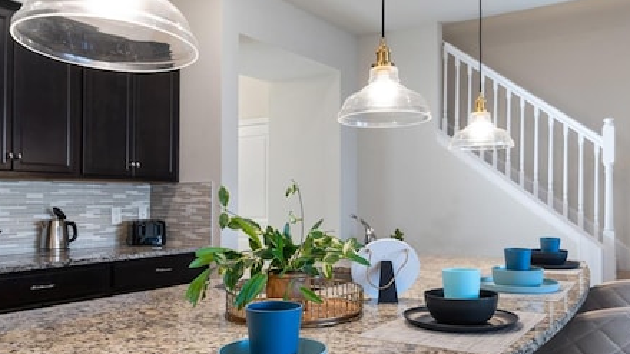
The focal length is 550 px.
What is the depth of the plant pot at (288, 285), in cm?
130.1
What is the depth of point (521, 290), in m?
1.828
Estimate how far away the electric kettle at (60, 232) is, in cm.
344.6
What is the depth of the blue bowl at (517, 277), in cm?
189.1
